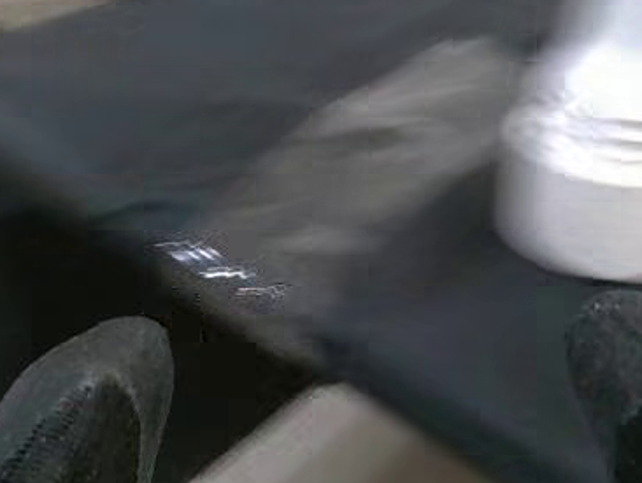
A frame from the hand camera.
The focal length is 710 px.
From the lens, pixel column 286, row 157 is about 31.5 cm away.
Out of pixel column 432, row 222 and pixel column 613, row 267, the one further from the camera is pixel column 432, row 222.
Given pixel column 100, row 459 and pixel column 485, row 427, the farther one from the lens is pixel column 485, row 427.
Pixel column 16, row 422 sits 7.0 cm from the camera.
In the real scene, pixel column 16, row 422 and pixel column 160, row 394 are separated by 2.7 cm, point to point.
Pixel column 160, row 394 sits 9.5 cm from the camera.
